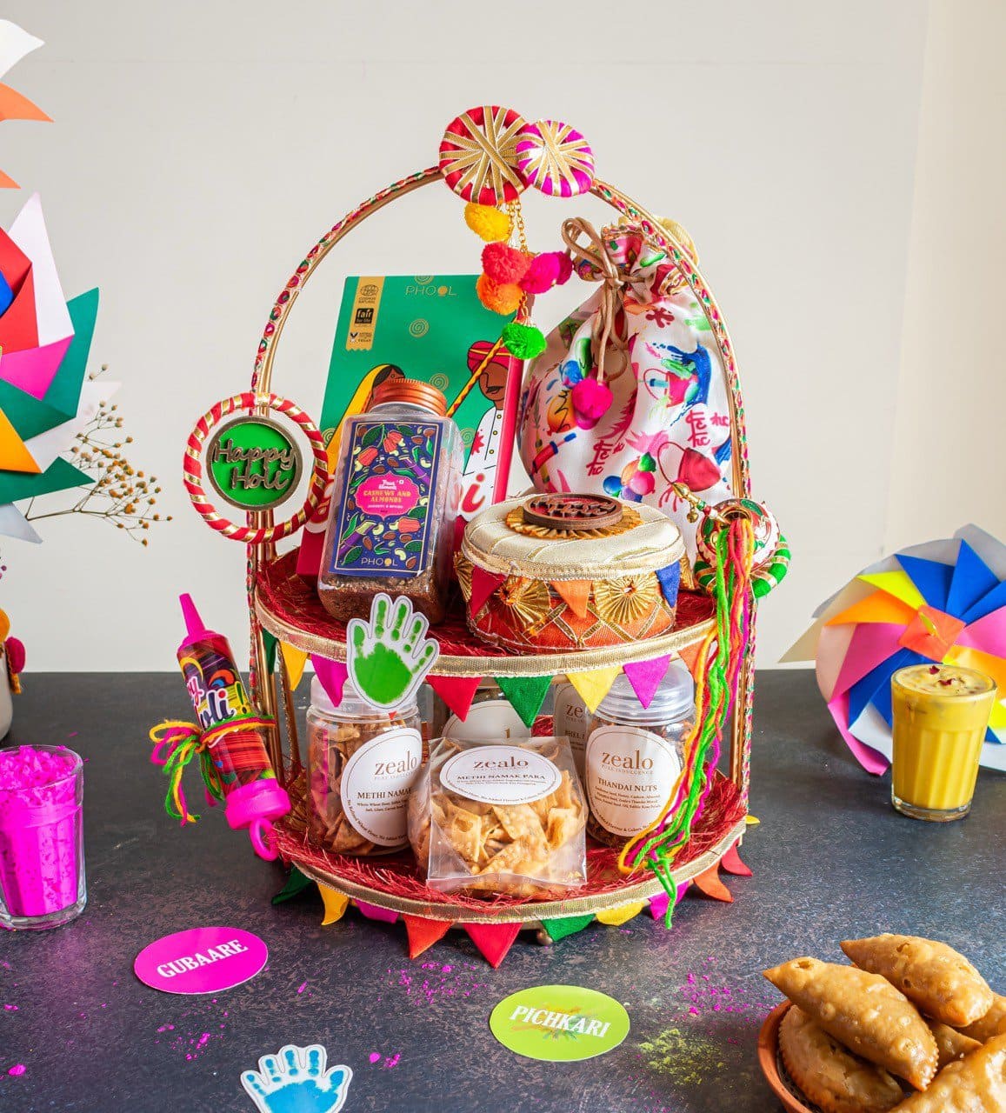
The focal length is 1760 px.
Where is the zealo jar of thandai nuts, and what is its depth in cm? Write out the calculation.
Position in the image: (636, 756)
Endpoints: (604, 843), (671, 663)
Apparent size = √((671 - 604)² + (843 - 663)²) = 192 px
True size ≈ 11.2 cm
Depth = focal length · true size / apparent size = 1760 · 11.2 / 192 = 102.7 cm
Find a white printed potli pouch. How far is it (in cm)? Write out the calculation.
Position in the image: (630, 383)
Endpoints: (613, 226), (690, 556)
Apparent size = √((690 - 613)² + (556 - 226)²) = 339 px
True size ≈ 22.1 cm
Depth = focal length · true size / apparent size = 1760 · 22.1 / 339 = 114.7 cm
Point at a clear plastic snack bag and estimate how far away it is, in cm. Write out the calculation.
Position in the image: (500, 816)
Endpoints: (409, 809), (584, 825)
Apparent size = √((584 - 409)² + (825 - 809)²) = 176 px
True size ≈ 10.0 cm
Depth = focal length · true size / apparent size = 1760 · 10.0 / 176 = 100.0 cm
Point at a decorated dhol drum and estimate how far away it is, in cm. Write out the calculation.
Position in the image: (569, 572)
Endpoints: (458, 575), (679, 570)
Apparent size = √((679 - 458)² + (575 - 570)²) = 221 px
True size ≈ 12.3 cm
Depth = focal length · true size / apparent size = 1760 · 12.3 / 221 = 98.0 cm
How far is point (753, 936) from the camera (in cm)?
102.3
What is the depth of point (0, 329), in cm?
115.6
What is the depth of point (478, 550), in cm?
98.8
